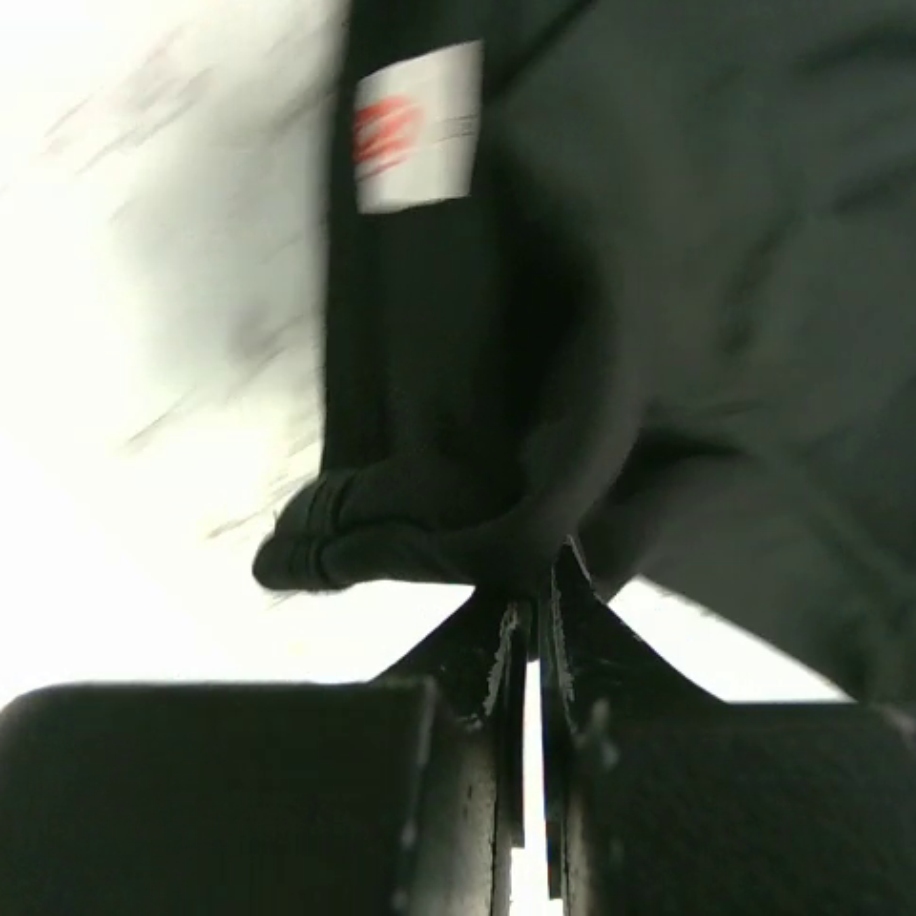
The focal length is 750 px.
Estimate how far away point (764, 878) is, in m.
0.03
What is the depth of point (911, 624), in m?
0.41
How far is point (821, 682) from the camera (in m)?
0.40
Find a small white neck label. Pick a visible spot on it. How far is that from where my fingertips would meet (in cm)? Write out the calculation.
Where the fingertips would meet: at (535, 554), depth ≈ 14.9 cm
Small white neck label: at (420, 105), depth ≈ 16.7 cm
Ahead = object depth - fingertip depth = 16.7 - 14.9 = 1.8 cm
Right of the fingertips ≈ -2.6 cm
Down from the fingertips ≈ -9.8 cm
Distance = √(ahead² + right² + down²) = √(1.8² + (-2.6)² + (-9.8)²) = 10.3 cm
